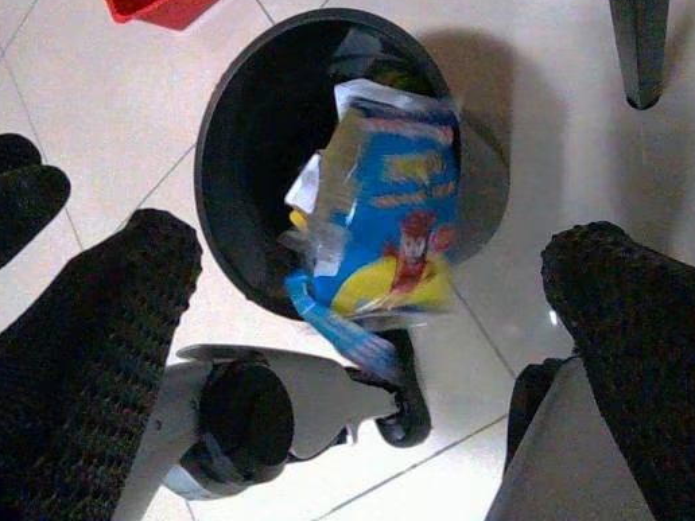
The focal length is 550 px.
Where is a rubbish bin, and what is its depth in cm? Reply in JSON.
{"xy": [247, 133], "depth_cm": 53.9}
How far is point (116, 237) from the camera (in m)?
0.086
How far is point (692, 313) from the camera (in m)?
0.069
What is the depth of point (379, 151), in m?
0.356
